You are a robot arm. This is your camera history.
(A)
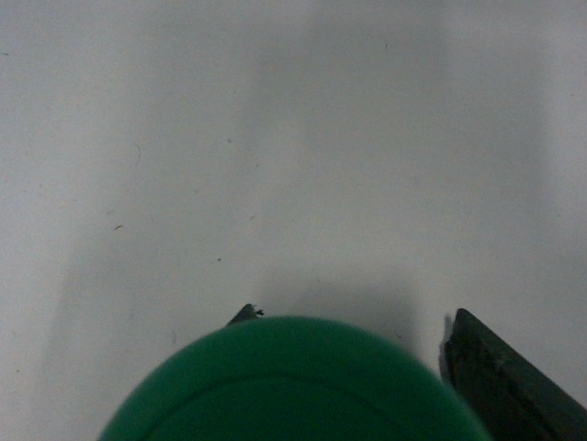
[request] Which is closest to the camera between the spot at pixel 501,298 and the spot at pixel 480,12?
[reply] the spot at pixel 501,298
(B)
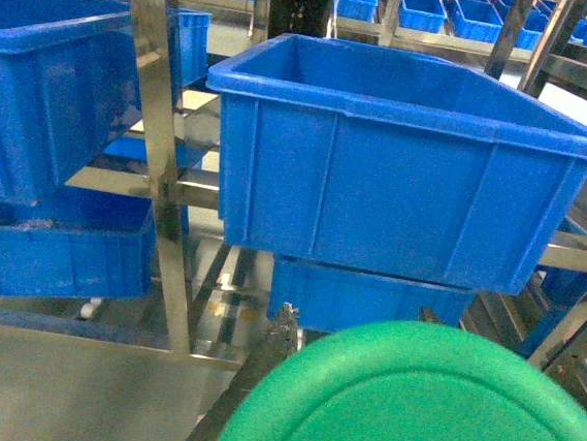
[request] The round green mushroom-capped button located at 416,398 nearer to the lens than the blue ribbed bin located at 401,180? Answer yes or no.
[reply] yes
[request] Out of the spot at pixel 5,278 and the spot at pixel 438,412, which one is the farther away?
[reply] the spot at pixel 5,278
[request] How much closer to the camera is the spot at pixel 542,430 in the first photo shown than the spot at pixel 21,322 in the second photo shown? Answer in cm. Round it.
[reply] 78 cm
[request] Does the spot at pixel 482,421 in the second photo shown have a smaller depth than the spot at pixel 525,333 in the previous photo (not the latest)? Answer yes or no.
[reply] yes
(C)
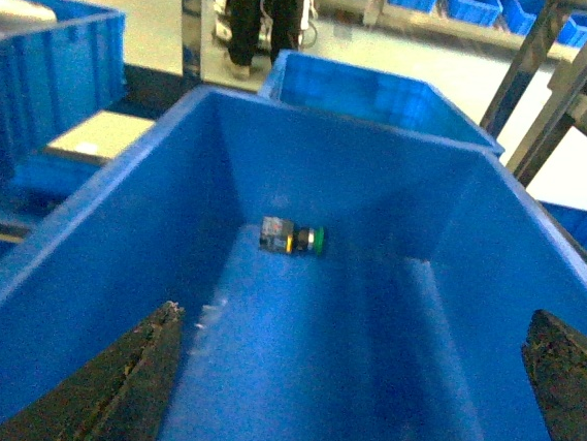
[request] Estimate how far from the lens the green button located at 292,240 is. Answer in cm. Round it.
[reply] 52 cm
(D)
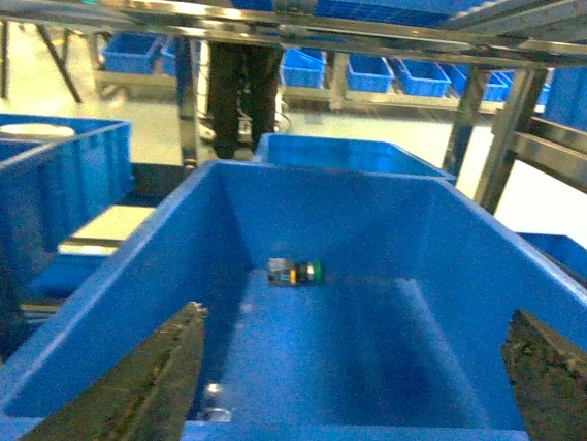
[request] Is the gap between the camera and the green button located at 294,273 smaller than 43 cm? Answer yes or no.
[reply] no
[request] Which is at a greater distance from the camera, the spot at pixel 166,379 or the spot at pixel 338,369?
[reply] the spot at pixel 338,369
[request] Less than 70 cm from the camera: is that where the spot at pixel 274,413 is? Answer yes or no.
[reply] yes
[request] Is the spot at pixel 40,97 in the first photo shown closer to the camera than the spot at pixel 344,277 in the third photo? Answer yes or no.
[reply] yes
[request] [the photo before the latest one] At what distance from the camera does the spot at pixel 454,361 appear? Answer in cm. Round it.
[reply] 42 cm
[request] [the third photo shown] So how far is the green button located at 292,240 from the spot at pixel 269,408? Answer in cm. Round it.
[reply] 21 cm
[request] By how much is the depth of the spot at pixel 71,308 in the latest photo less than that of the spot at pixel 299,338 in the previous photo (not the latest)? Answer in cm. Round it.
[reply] 18 cm
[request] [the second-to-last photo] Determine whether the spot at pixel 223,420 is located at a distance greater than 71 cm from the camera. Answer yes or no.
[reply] no
